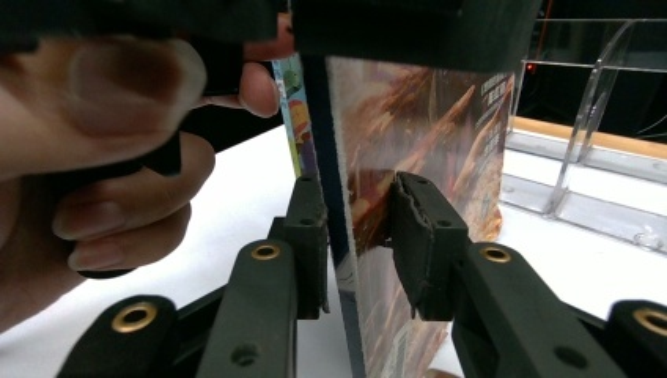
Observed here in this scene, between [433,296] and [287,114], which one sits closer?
[433,296]

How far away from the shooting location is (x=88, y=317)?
238 millimetres

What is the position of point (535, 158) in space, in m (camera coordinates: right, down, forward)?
(0.210, -0.032, 0.352)

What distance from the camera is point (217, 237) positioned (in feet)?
0.977

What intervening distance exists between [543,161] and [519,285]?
325 millimetres

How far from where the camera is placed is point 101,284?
10.37 inches

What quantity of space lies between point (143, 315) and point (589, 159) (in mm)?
398

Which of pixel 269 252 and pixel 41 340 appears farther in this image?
pixel 41 340

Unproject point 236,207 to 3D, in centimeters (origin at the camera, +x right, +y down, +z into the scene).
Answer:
(-9.3, 1.8, 33.3)

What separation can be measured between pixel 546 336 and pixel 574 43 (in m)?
0.354

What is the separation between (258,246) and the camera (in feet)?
0.290

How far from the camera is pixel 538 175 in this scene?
0.325m

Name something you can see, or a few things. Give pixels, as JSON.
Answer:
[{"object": "book", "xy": [425, 125]}]

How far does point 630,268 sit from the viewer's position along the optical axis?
0.745 feet

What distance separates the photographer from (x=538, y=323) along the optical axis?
0.065 meters

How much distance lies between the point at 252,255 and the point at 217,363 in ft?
0.103

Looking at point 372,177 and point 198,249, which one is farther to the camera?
point 198,249

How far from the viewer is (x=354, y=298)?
0.327 feet
